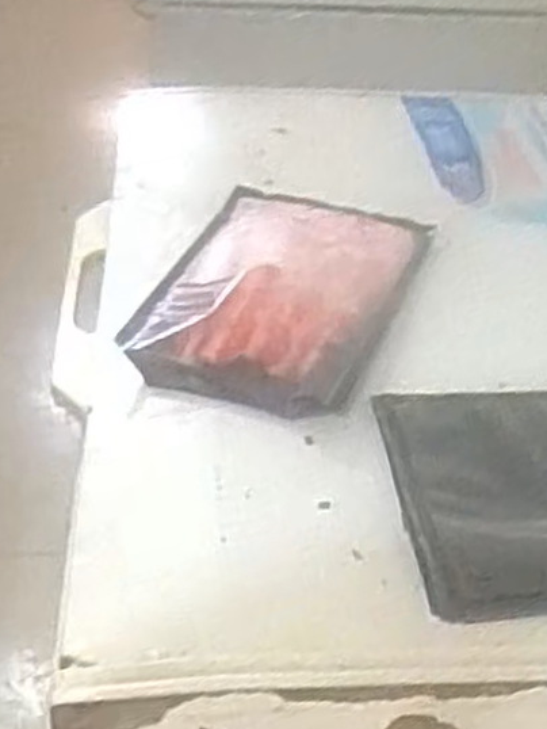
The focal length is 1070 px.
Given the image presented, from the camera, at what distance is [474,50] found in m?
1.66

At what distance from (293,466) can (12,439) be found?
5.416 feet

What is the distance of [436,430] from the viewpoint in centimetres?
79.0

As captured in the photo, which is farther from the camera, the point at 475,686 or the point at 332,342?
the point at 332,342

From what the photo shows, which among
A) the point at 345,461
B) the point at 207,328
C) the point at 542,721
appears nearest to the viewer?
the point at 542,721

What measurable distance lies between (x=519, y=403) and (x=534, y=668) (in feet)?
0.77

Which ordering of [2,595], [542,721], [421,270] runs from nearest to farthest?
[542,721] → [421,270] → [2,595]

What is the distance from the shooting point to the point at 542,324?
878 mm

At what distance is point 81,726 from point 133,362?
0.983ft

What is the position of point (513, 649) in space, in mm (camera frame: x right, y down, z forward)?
(142, 168, 644)

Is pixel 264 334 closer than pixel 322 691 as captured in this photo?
No

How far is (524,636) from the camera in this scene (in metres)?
0.65

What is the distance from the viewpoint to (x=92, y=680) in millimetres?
625

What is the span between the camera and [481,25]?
64.43 inches

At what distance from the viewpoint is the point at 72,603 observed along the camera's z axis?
0.67 metres

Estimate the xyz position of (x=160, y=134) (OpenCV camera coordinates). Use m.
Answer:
(-0.118, -0.240, 1.107)

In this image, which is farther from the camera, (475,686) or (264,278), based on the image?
(264,278)

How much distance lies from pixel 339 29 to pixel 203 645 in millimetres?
1256

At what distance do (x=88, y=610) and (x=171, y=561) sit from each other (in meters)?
0.06

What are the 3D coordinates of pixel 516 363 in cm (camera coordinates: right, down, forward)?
(19.2, -0.1, 84.5)

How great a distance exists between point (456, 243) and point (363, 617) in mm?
420

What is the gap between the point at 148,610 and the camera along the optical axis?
0.66 meters

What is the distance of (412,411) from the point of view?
2.635 ft
